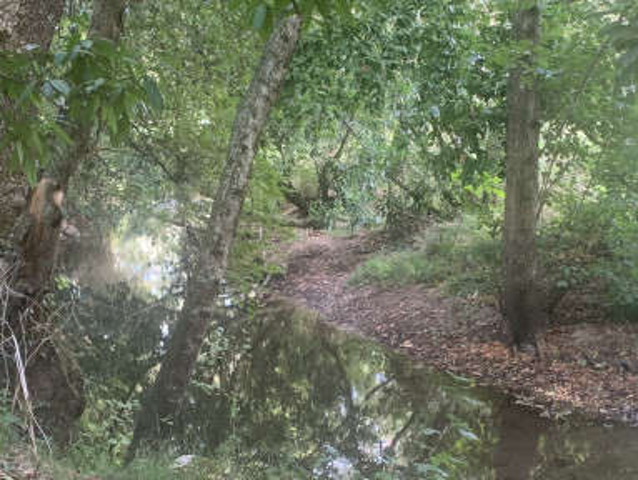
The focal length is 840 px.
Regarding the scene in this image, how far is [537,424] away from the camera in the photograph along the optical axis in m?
8.54

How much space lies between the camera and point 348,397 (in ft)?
30.6

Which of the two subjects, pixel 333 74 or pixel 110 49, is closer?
pixel 110 49

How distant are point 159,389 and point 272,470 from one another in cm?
183

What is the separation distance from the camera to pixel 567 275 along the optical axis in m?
11.8

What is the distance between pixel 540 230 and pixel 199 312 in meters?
7.28

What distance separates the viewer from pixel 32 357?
528 centimetres

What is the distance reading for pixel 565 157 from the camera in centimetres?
1198

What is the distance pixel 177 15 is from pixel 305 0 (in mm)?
6070

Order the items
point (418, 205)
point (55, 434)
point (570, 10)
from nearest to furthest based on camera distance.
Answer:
point (55, 434) < point (570, 10) < point (418, 205)

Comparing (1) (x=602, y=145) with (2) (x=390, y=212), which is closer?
(1) (x=602, y=145)

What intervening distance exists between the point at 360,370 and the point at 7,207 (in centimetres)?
587

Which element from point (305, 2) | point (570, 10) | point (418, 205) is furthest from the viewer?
point (418, 205)

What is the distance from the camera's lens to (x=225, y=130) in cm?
882

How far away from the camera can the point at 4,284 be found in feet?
17.3

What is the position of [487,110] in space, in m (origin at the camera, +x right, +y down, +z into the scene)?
(2.04, -1.57, 11.20)

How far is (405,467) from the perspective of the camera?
257 inches

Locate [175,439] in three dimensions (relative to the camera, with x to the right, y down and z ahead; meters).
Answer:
(-1.08, 1.51, 6.18)

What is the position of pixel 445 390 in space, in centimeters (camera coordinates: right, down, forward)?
(140, 173, 973)

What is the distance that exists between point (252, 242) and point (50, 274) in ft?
14.7

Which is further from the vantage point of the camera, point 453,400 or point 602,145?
point 602,145

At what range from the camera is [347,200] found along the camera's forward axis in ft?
48.7

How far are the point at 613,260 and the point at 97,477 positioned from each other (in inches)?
360
